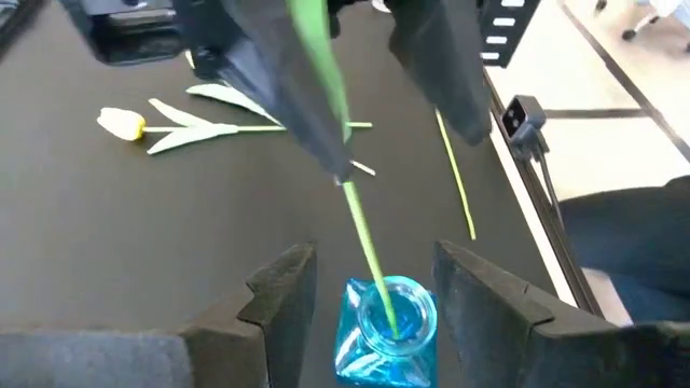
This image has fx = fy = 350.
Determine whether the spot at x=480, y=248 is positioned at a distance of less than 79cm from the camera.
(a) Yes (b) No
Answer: a
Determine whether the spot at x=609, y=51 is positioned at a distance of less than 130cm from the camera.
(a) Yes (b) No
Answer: b
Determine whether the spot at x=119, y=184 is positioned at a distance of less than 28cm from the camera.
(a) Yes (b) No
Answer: b
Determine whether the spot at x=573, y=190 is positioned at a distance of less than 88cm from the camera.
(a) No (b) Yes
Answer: a
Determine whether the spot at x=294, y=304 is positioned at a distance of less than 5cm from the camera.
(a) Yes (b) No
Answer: b
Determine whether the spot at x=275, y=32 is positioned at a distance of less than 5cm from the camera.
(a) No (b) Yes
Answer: a
